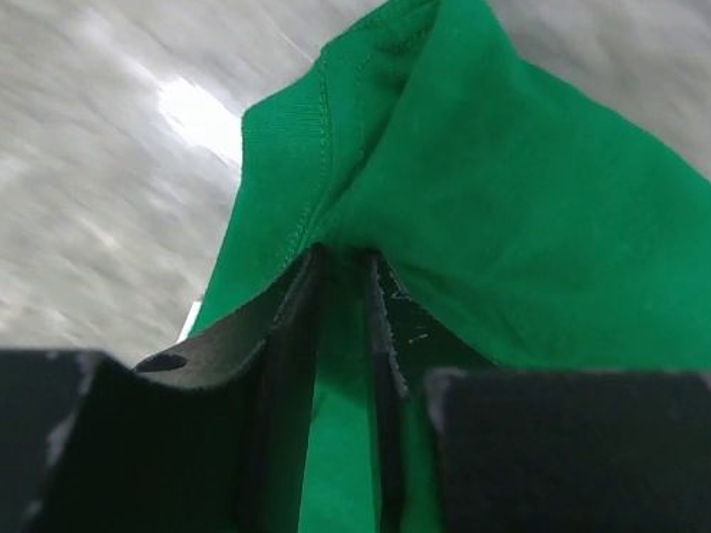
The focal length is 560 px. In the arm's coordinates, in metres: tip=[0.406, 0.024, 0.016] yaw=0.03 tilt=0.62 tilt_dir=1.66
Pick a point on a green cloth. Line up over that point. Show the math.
Green cloth: pixel (545, 227)
Where the gripper would land: (342, 257)
Error right in the picture ~ 0.052 m
Error up in the picture ~ 0.011 m
Picture right, in the arm's axes = (cos(yaw), sin(yaw)) = (cos(0.03), sin(0.03)) = (1.000, 0.030)
Picture up, in the arm's axes = (-sin(yaw), cos(yaw)) = (-0.030, 1.000)
Move = error right * picture right + error up * picture up = 0.052 * (1.000, 0.030) + 0.011 * (-0.030, 1.000) = (0.052, 0.013) m
Target = tip + move = (0.406, 0.024) + (0.052, 0.013) = (0.458, 0.037) m
Length of the move = sqrt(0.052**2 + 0.013**2) = 0.054 m
Lined up already (within 0.02 m)? 0.054 >= 0.02, so no
